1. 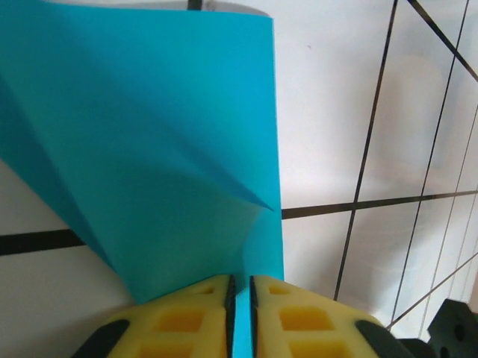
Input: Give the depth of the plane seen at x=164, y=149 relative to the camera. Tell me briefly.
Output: Its depth is about 7.0 cm.
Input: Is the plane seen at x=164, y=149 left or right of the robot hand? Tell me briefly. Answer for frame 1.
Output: The plane seen at x=164, y=149? left.
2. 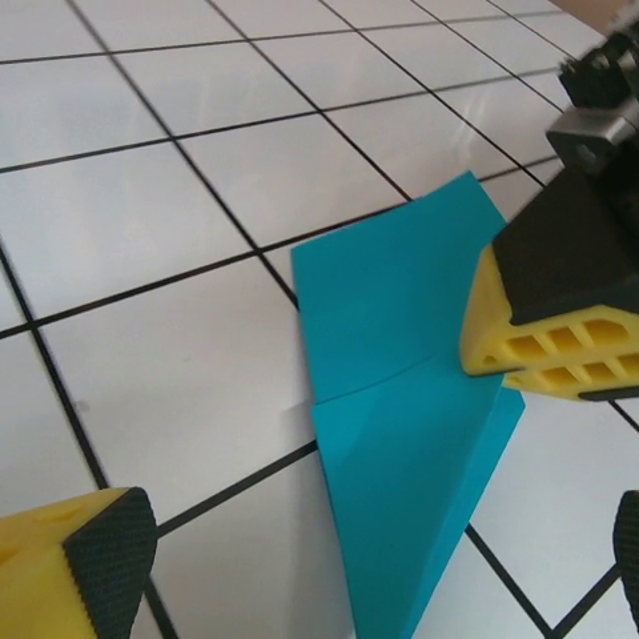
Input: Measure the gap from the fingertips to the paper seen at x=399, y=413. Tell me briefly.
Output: About 9.5 cm.
